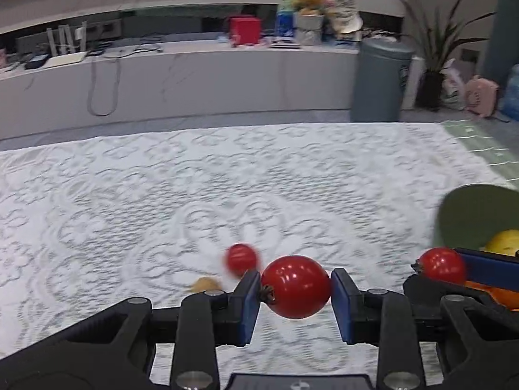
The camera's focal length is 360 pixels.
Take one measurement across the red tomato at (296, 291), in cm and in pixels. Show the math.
Actual size ≈ 2.7 cm
Endpoints: (296, 255), (296, 318)
Apparent size = 318 − 255 = 63 px
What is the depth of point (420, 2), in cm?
175.2
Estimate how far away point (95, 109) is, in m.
1.357
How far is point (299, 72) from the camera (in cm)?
157.7
